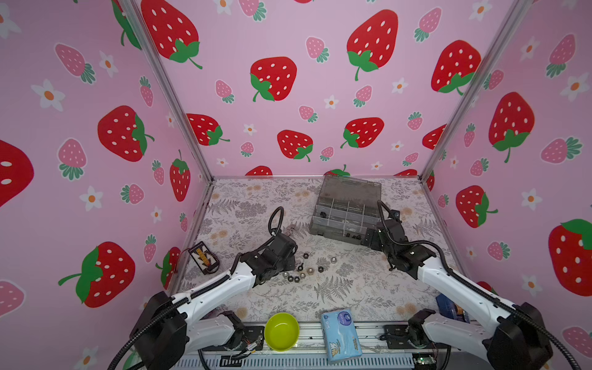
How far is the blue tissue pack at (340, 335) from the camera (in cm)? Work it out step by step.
Physical size ≈ 10.6 cm
Edges: (323, 339), (356, 331)
Apparent size = √((356 − 323)² + (339 − 331)²) = 34 px
Focal length ≈ 230 px
Distance = focal length × physical size / apparent size = 230 × 10.6 / 34 = 71.7 cm
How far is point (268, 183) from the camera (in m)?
1.215
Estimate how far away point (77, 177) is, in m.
0.547
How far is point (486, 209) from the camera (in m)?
0.840
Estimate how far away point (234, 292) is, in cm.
51.8
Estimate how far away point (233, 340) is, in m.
0.646
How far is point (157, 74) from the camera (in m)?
0.824
